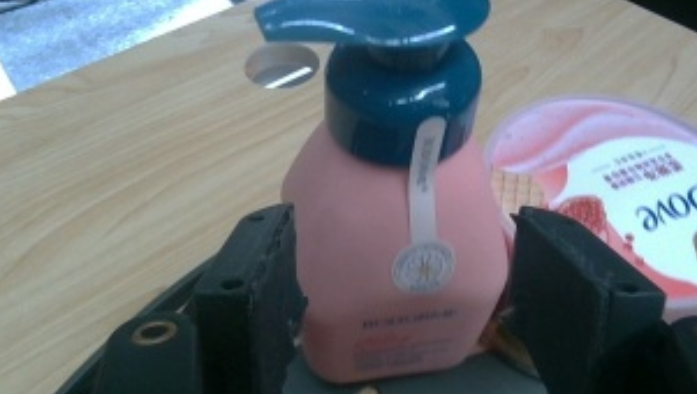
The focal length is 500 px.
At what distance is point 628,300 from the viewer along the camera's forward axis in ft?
0.234

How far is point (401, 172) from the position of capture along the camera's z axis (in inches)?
4.89

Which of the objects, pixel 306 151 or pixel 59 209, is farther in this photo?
pixel 59 209

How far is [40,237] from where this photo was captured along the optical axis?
252 millimetres

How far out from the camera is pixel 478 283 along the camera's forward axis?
144 millimetres

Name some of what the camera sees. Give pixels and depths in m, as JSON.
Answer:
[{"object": "pink pump bottle", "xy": [360, 239], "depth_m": 0.133}, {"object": "round Dove tub", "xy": [654, 200], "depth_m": 0.167}]

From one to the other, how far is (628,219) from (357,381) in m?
0.113

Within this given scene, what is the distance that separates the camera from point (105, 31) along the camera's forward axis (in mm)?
1472

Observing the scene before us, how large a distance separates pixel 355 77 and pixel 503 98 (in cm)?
22.3

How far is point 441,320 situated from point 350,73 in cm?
8.2

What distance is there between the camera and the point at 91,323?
8.66 inches

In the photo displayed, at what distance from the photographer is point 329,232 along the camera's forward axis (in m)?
0.136

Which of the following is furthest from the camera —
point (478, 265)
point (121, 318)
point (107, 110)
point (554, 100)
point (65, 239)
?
point (107, 110)

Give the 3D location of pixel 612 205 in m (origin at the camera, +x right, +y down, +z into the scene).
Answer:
(0.088, 0.003, 0.166)

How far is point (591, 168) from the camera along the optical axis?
0.580ft

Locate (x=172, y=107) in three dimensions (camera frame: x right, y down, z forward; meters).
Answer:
(-0.108, -0.054, 0.315)

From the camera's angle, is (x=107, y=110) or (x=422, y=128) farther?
(x=107, y=110)

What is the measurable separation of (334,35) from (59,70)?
1495 millimetres
